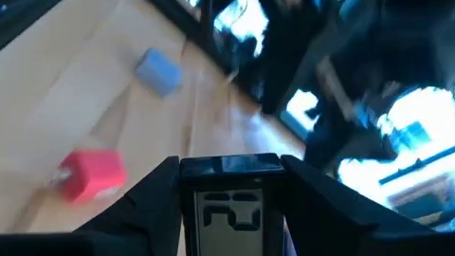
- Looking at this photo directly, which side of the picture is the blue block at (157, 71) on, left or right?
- Left.
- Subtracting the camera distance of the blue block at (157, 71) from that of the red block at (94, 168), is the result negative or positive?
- Negative.
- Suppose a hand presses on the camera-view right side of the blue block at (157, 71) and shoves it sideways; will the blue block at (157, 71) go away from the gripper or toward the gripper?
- Away from the gripper.
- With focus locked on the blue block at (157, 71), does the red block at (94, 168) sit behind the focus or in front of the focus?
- In front of the focus.
